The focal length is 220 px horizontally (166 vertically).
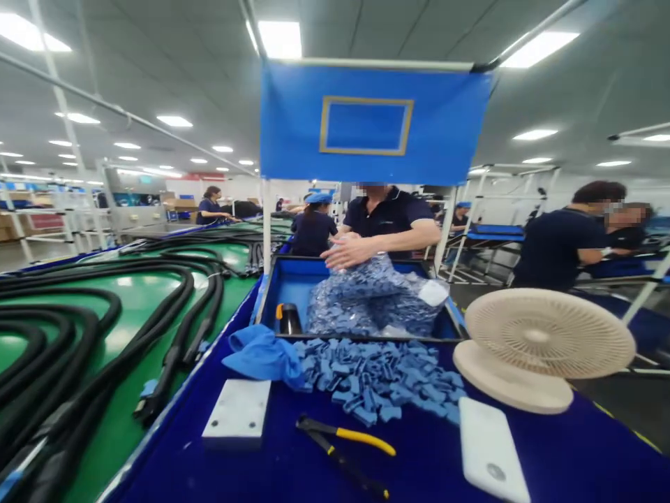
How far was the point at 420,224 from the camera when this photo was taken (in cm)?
87.6

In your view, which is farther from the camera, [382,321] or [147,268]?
[147,268]

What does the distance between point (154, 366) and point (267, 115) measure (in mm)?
1095

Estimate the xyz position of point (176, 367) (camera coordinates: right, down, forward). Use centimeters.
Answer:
(-39.6, 38.4, 51.0)

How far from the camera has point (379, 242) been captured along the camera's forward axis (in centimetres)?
68.9

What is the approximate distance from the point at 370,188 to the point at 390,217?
21.6 cm

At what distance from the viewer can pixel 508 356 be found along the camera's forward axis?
19.48 inches

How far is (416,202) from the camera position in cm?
107.9

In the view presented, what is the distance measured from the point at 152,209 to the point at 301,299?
3406 mm

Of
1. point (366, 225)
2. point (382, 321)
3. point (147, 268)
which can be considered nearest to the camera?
point (382, 321)

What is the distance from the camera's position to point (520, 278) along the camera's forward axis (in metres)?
2.758

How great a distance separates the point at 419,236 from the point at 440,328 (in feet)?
1.357

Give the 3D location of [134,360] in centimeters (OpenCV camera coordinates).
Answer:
(-53.0, 38.1, 52.7)

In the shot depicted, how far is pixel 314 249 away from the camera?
2.086 meters

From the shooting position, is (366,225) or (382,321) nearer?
(382,321)

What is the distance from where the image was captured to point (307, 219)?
1.980m

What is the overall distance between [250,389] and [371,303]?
20.12 inches

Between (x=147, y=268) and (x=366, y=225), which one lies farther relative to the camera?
(x=147, y=268)

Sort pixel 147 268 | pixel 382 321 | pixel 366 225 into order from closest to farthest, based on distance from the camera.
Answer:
pixel 382 321 < pixel 366 225 < pixel 147 268

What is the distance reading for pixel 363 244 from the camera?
2.203ft

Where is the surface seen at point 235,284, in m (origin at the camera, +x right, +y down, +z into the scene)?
(-0.540, 0.240, 1.141)

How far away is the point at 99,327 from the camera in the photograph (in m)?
0.630

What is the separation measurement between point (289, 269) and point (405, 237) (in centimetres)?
55.6
